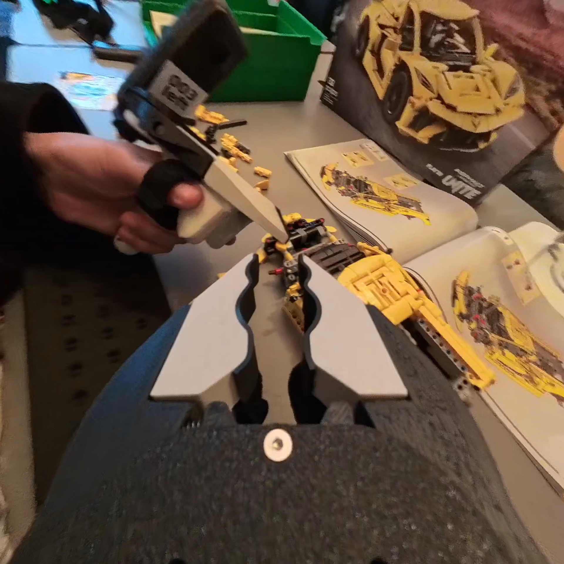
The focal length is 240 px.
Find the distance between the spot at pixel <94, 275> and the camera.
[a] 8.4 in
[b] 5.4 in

[a]

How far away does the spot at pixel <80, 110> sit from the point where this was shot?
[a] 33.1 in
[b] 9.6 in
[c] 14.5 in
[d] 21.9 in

[c]

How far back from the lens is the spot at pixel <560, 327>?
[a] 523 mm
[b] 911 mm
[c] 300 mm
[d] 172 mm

[c]

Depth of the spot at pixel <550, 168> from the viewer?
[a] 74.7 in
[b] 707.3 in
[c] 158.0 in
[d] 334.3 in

[a]

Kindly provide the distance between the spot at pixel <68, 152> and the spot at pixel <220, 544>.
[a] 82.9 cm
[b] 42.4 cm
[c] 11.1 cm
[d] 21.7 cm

[d]

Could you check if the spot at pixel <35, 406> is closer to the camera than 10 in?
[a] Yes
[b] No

[a]

